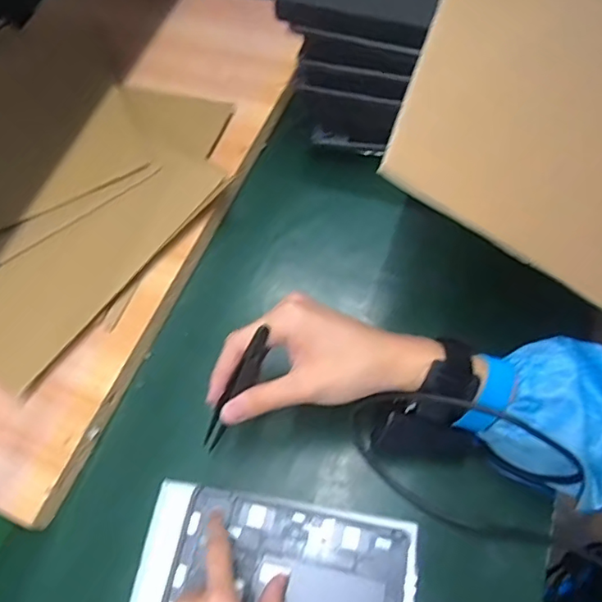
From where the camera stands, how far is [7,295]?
49.1 cm

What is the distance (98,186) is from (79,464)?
25.9cm

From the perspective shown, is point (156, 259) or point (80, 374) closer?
point (80, 374)

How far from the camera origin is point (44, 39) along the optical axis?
0.670 meters

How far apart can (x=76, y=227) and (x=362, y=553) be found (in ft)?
1.234

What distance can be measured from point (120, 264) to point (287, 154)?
197 mm

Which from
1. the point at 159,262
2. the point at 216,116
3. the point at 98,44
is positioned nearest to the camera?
the point at 159,262

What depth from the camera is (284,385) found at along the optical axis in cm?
37.4

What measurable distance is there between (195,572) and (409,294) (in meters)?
0.303

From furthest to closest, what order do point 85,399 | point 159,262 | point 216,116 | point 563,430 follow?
point 216,116 > point 159,262 > point 85,399 > point 563,430

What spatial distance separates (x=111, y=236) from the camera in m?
0.510

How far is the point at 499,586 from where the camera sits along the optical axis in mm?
396

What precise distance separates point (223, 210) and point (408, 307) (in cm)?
20.1

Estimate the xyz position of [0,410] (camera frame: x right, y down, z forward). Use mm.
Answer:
(-245, 89, 450)

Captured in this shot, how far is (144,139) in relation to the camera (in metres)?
0.542

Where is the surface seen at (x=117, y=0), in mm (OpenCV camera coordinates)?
(-224, -367, 673)

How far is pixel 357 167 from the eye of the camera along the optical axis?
1.794 feet

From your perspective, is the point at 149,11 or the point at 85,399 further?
the point at 149,11

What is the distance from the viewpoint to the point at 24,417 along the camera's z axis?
1.463 ft

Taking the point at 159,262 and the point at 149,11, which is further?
the point at 149,11

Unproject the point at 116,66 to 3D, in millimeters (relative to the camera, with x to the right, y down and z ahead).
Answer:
(-209, -264, 622)

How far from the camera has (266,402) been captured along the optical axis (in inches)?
14.80

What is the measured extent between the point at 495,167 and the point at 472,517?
0.350 metres
